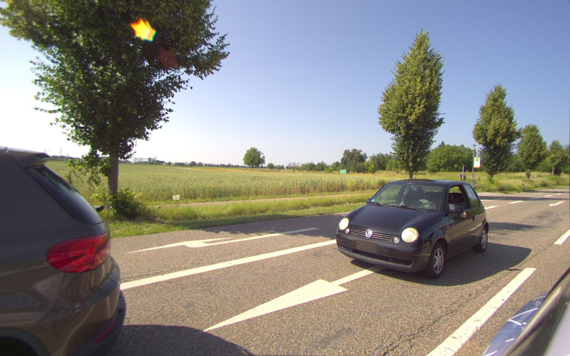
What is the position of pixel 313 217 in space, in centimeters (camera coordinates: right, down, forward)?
(113, 144, 1018)

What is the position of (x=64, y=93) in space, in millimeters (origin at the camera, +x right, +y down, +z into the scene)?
(-5745, -2058, 7811)

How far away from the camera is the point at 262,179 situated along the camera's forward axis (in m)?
24.1

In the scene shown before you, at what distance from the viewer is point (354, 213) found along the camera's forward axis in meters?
5.03

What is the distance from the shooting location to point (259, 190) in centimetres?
1917

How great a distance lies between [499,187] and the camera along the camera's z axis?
107 ft

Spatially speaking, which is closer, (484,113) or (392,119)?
(392,119)

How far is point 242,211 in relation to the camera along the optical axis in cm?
1167

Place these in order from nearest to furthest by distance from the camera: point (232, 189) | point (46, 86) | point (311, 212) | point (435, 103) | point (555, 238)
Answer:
1. point (555, 238)
2. point (46, 86)
3. point (311, 212)
4. point (232, 189)
5. point (435, 103)

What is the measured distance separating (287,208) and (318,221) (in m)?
4.01

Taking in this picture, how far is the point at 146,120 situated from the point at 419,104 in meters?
17.3

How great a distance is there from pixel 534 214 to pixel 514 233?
5.04m

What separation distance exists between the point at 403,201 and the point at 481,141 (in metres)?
33.3

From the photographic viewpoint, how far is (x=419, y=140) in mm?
20090

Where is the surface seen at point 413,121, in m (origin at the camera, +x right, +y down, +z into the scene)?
(8.69, -3.33, 19.29)

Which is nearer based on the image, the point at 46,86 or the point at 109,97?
the point at 109,97

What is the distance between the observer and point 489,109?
33.7 meters

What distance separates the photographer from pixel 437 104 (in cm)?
2207

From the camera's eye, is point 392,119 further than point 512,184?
No

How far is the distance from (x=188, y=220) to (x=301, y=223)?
3.56m

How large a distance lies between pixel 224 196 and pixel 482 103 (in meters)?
33.3

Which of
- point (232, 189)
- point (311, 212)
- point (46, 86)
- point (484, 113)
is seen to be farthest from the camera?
point (484, 113)

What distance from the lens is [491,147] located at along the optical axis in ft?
109
